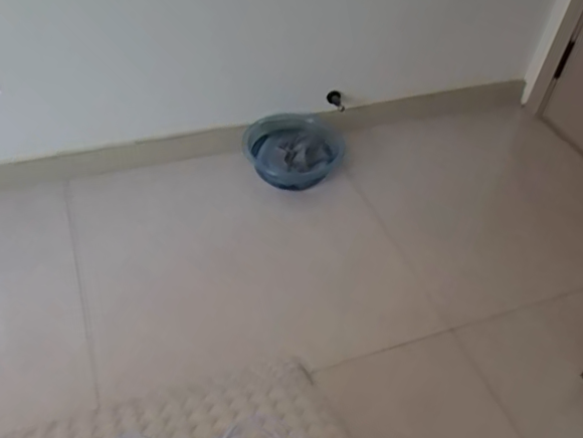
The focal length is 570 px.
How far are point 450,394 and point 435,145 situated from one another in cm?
76.3

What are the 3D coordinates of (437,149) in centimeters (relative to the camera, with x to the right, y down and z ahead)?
(45.6, -21.8, 177.8)

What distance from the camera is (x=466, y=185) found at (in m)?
1.722

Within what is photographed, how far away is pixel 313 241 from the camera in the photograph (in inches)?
59.31

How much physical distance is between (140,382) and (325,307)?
1.599 ft

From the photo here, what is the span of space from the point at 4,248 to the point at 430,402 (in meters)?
1.116

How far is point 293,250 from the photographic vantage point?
149.5 cm

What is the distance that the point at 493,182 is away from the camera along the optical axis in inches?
66.09

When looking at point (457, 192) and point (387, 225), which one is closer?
point (387, 225)

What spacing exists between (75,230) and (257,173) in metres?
0.506

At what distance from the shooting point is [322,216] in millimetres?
1542

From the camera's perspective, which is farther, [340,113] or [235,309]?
[340,113]

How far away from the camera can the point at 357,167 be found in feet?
5.575

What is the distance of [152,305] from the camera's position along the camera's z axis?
1282 millimetres

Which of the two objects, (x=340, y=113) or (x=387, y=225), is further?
(x=340, y=113)

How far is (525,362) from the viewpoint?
4.516 feet

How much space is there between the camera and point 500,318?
1.417 meters

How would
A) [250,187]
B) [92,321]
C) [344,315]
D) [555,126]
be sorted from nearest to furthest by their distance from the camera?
[92,321], [344,315], [250,187], [555,126]

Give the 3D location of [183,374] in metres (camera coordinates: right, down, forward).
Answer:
(-0.209, 0.300, 1.103)

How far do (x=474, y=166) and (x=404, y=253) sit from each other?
17.79 inches

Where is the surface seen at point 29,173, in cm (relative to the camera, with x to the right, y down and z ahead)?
(-68.7, -12.0, 149.7)

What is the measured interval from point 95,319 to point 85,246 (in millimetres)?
271

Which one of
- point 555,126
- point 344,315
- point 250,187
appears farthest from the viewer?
point 555,126
